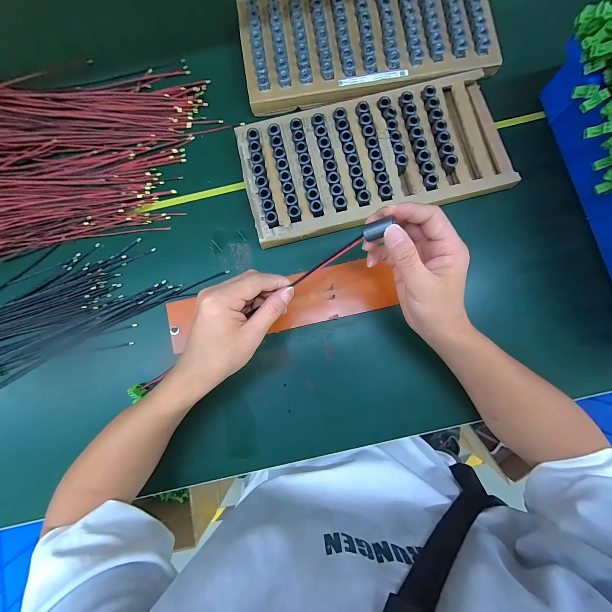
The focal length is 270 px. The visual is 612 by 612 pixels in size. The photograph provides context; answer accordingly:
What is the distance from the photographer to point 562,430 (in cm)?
27.3

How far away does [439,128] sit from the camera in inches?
14.29

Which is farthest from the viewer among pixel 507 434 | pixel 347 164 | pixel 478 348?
pixel 347 164

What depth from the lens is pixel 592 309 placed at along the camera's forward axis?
390 millimetres

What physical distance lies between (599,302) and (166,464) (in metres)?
0.627

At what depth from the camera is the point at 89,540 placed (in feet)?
0.816

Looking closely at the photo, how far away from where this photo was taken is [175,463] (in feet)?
1.114

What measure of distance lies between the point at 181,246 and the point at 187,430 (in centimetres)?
25.4

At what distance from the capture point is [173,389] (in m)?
0.257

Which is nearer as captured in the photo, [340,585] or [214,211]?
[340,585]

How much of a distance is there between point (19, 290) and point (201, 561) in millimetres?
438

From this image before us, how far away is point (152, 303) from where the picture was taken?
37.8 centimetres

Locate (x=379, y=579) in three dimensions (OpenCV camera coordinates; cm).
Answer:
(5.5, 20.2, 19.7)

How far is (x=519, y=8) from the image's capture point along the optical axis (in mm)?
522

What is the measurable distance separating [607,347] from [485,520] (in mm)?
305

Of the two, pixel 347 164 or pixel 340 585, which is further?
pixel 347 164

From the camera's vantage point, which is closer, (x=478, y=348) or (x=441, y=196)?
(x=478, y=348)

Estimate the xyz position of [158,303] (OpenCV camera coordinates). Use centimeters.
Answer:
(-20.8, -0.3, 37.7)

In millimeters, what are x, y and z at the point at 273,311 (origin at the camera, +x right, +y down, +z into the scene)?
(-33, 6, 274)

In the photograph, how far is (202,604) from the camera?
19.0 cm

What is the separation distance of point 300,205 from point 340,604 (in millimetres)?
385

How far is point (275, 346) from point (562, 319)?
0.464 m

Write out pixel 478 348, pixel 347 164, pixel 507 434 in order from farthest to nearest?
pixel 347 164, pixel 507 434, pixel 478 348
